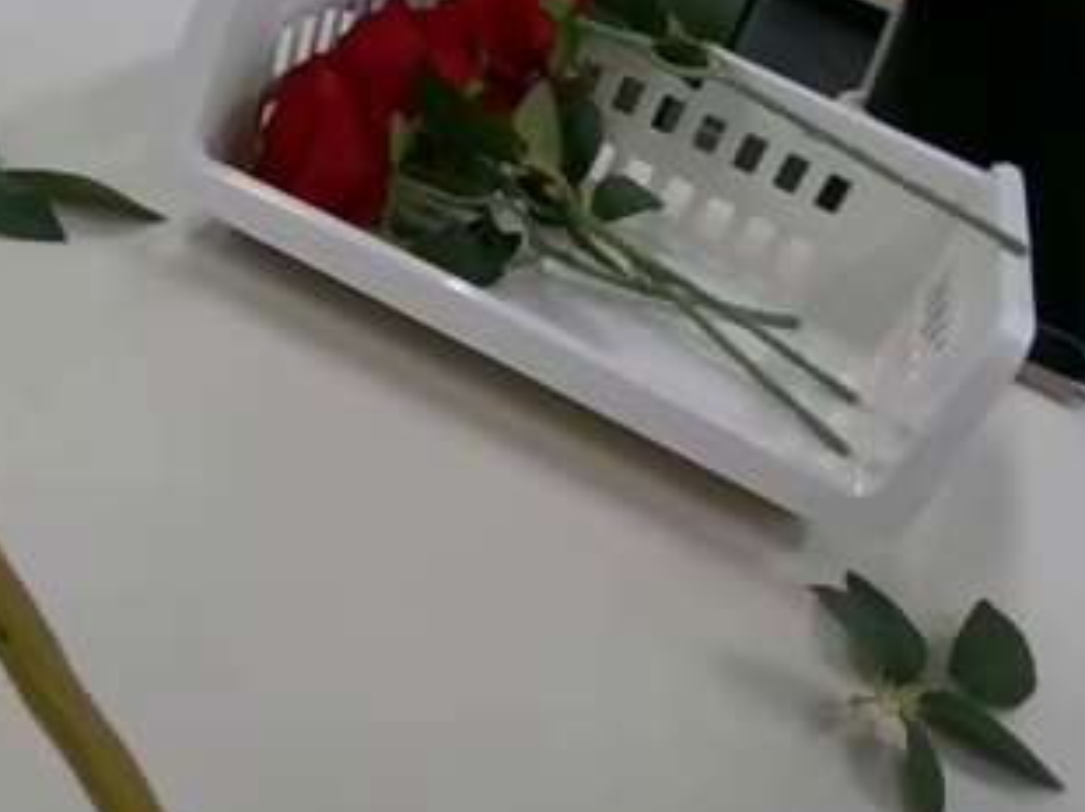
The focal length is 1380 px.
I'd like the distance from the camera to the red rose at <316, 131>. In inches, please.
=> about 23.8 inches
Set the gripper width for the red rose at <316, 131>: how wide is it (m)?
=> about 0.059 meters
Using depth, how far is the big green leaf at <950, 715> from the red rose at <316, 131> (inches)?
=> about 13.9 inches
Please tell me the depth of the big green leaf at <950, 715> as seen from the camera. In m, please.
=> about 0.509 meters
